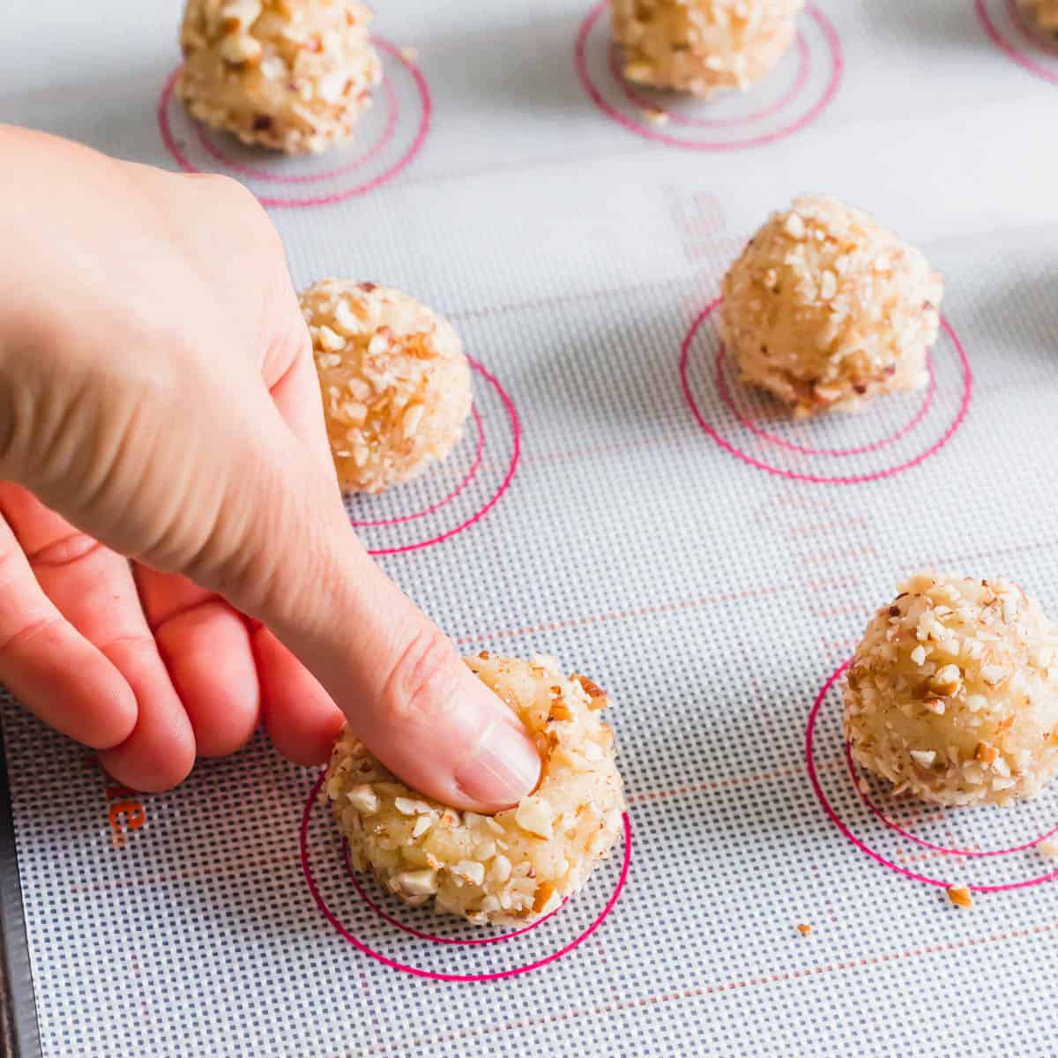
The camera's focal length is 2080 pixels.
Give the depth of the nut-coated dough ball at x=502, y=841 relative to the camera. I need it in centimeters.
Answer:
approximately 30.9cm
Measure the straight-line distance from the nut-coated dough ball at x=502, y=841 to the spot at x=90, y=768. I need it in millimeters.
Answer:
approximately 70mm
